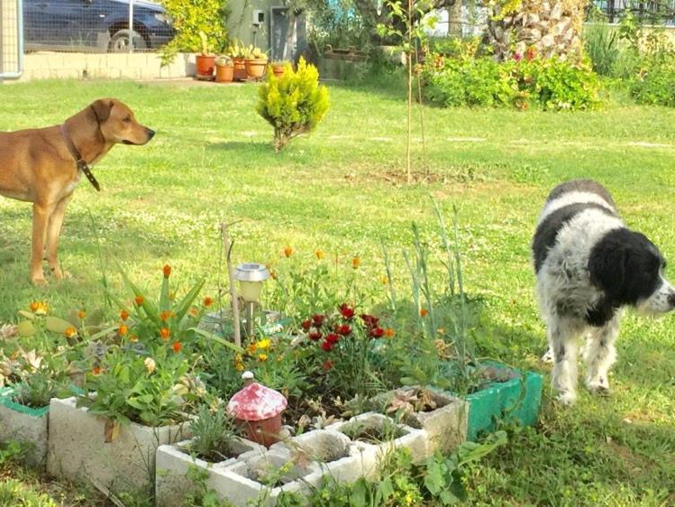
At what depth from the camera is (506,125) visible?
15.8 metres

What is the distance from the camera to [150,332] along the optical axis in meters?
4.11

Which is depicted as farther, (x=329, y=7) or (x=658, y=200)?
(x=329, y=7)

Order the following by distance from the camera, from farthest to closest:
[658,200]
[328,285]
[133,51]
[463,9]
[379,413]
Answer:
[463,9] → [133,51] → [658,200] → [328,285] → [379,413]

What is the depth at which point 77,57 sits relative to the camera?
20.9 meters

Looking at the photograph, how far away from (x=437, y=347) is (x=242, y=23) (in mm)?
20680

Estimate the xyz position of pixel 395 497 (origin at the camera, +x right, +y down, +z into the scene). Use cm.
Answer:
(22, 91, 357)

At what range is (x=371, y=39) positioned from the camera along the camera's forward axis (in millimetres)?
23110

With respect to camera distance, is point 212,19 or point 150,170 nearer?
point 150,170

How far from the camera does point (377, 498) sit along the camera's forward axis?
3.42 metres

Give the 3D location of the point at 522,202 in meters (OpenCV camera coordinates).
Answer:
(1.93, -0.53, 10.01)

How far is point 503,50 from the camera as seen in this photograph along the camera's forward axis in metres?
18.6

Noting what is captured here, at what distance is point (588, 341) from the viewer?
5.24m

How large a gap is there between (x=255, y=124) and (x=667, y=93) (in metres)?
8.44

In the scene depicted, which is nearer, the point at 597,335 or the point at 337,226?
the point at 597,335

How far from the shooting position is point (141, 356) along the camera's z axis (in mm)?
4019

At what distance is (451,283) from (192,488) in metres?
1.61

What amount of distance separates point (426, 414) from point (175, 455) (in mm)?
1047

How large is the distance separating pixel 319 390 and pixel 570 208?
83.6 inches

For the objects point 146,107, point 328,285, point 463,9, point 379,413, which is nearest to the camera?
point 379,413

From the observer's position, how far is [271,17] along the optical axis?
24.0 m

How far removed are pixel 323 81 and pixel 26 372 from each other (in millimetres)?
18830

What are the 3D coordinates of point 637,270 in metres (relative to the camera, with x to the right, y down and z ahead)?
(1.52, 0.08, 4.84)
